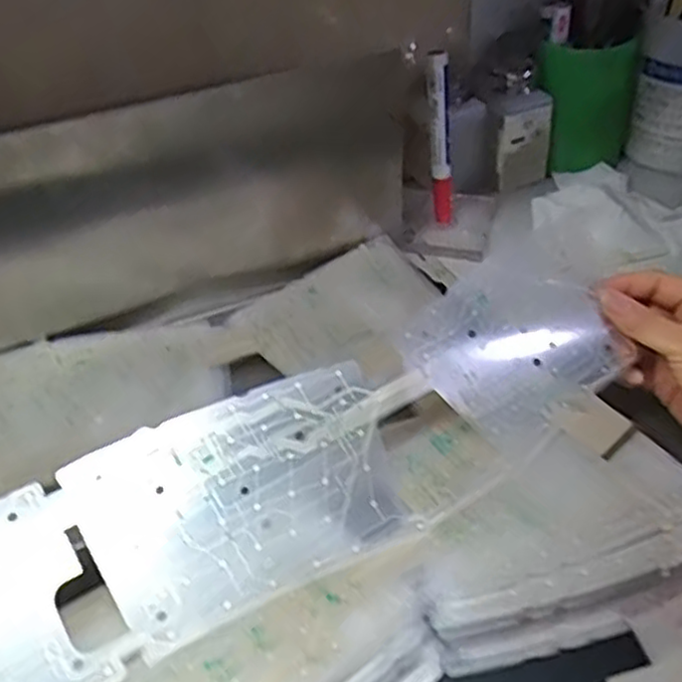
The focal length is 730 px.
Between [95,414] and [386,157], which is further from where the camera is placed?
[386,157]

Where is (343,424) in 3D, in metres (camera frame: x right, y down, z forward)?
(0.001, 0.043, 0.382)

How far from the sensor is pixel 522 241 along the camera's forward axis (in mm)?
605

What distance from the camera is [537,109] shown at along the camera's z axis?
24.59 inches

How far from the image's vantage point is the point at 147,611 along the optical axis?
0.328 meters

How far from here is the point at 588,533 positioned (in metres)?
0.358

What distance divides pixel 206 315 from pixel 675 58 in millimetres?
424

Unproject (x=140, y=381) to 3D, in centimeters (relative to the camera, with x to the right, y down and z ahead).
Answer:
(-13.4, 2.7, 48.9)

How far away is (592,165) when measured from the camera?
0.668 meters

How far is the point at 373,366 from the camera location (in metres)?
0.483

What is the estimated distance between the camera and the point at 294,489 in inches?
14.44

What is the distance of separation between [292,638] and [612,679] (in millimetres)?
148

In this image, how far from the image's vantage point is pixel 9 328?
1.666ft

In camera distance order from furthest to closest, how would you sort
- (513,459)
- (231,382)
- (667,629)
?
(231,382), (513,459), (667,629)

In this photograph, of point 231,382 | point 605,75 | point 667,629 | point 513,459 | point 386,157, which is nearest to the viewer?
point 667,629

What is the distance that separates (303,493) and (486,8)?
1.501 ft

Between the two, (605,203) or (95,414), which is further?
(605,203)

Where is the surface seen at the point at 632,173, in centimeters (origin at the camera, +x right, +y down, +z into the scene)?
(26.5, -15.2, 66.3)

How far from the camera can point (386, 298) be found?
53.9cm

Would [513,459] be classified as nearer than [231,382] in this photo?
Yes

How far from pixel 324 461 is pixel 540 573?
0.117m

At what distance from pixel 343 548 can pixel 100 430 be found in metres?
0.189

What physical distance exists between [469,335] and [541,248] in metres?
0.211
